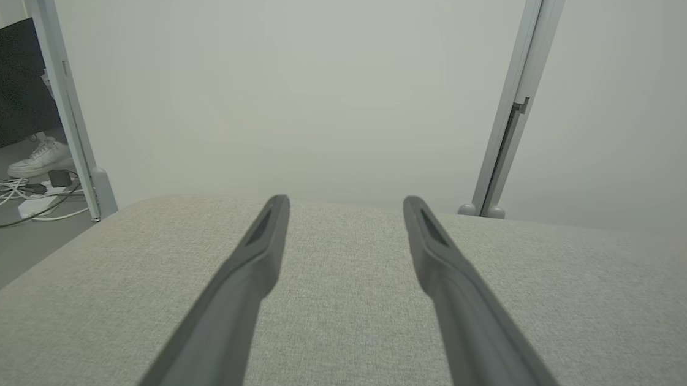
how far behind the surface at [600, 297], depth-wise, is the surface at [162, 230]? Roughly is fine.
around 4 inches

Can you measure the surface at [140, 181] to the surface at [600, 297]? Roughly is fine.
around 39 inches

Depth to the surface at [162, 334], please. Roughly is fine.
around 10 inches

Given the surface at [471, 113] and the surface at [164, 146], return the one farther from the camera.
the surface at [164, 146]

